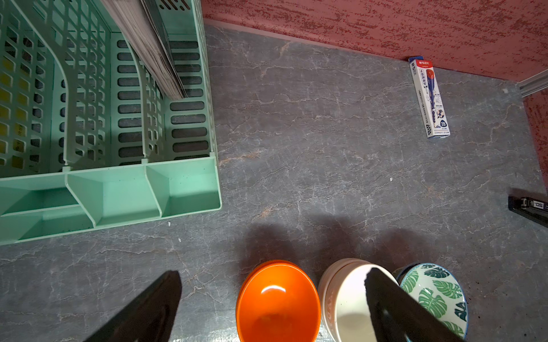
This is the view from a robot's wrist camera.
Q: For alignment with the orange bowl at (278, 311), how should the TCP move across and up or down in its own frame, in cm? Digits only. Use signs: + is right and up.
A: (+1.0, -22.3)
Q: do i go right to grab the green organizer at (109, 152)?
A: No
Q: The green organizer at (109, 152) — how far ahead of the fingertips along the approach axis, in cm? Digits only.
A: 21.6
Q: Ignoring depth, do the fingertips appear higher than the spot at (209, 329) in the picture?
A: Yes
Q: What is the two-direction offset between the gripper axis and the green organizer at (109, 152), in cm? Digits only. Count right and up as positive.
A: (-25.4, -2.5)
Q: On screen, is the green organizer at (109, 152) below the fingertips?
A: No
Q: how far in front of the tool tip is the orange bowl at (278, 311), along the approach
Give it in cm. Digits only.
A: 10.6
